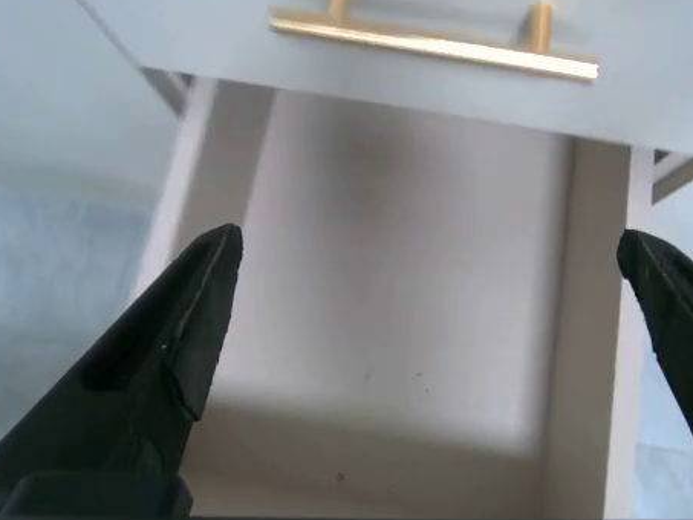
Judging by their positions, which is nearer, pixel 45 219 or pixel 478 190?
pixel 478 190

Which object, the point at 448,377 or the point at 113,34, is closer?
the point at 113,34

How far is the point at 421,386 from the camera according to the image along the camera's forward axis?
47.1cm

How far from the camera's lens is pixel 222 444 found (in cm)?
46.5

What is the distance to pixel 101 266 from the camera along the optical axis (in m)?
0.953

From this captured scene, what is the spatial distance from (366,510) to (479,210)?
302mm

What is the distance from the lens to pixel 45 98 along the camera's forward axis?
45.1 centimetres

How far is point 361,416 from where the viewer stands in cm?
46.9

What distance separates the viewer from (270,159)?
1.685 feet

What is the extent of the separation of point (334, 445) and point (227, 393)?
11.0 cm

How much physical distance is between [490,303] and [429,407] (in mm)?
116

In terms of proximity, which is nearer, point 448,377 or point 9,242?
point 448,377

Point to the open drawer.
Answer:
(416, 286)

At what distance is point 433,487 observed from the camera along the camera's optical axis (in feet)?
1.467

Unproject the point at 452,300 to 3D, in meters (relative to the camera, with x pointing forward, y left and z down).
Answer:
(0.485, -0.105, 0.040)

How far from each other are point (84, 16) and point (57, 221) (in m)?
0.768

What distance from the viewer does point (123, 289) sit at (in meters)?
0.935

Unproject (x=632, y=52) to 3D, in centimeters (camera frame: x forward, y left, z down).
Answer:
(24.6, -15.1, -11.0)
